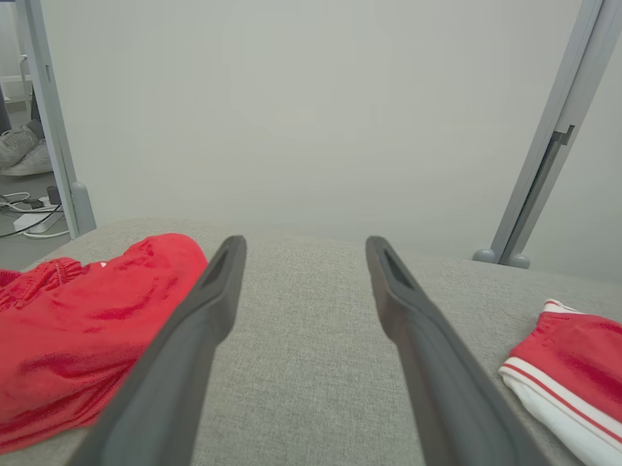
Between the surface at (621, 357) and the surface at (275, 124), the distance is 58.4 centimeters.
The surface at (307, 166) and the surface at (605, 235) sit about 59.9 centimeters from each other.
A straight line from the surface at (327, 268) to the surface at (181, 349) would be 27.1 centimeters long.
The depth of the surface at (605, 235) is 59.3 centimeters.
The surface at (323, 48) is at a depth of 54.4 centimeters.
The surface at (621, 357) has a depth from the camera of 19.7 centimeters.
